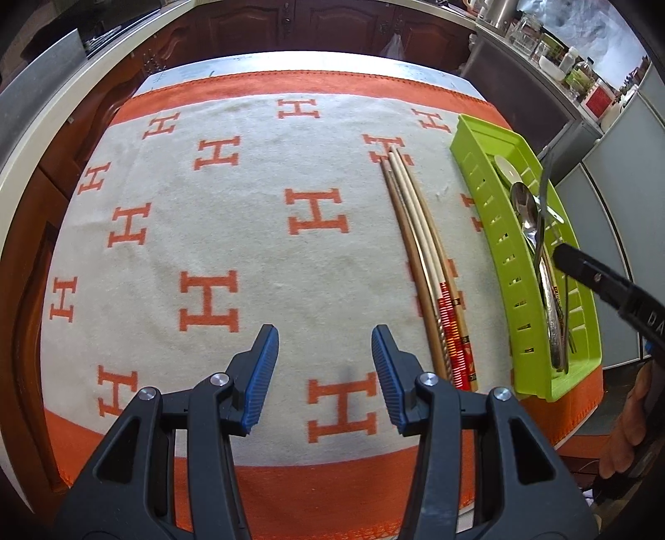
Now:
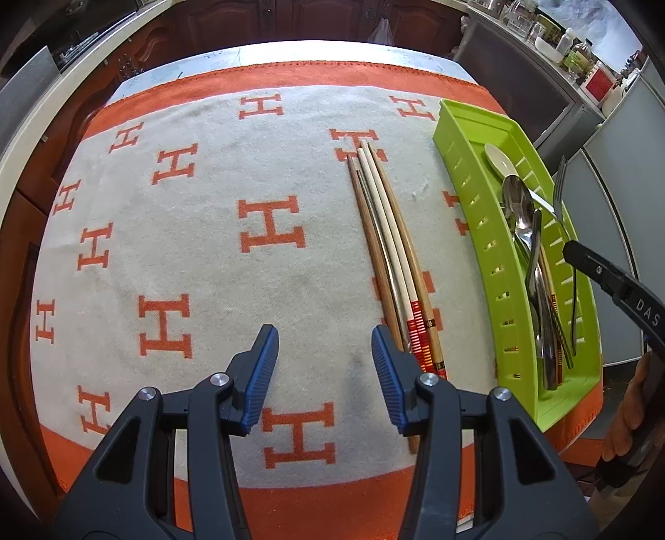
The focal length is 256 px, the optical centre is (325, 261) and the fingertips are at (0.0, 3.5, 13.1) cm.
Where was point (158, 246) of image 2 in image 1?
[202, 226]
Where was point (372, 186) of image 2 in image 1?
[403, 185]
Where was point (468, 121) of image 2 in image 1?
[481, 134]
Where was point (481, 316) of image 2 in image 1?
[497, 300]
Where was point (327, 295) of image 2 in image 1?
[369, 275]
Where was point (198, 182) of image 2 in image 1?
[243, 170]
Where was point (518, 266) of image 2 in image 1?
[527, 254]
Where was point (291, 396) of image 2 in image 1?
[338, 367]
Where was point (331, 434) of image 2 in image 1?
[373, 403]
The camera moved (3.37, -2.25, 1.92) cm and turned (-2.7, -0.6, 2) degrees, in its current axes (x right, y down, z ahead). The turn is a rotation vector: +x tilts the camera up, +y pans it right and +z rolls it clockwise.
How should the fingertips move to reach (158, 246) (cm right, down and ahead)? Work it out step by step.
In image 1: (202, 226)
Lens distortion: too large to triangulate
Estimated depth ≈ 17.1 cm
Right of the camera ≈ -13.2 cm
Down from the camera ≈ -1.1 cm
Offset = (right, down, depth) − fingertips = (-13.2, -1.1, 17.1) − (0.0, 3.5, 13.1) = (-13.2, -4.6, 4.0) cm
Would the fingertips close on that exact spot? no
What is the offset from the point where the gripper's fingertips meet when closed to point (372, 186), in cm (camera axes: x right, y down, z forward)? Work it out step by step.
In image 1: (403, 185)
Lens distortion: too large to triangulate
Estimated depth ≈ 19.8 cm
Right of the camera ≈ 3.8 cm
Down from the camera ≈ -6.0 cm
Offset = (right, down, depth) − fingertips = (3.8, -6.0, 19.8) − (0.0, 3.5, 13.1) = (3.8, -9.5, 6.7) cm
Would the fingertips close on that exact spot? no
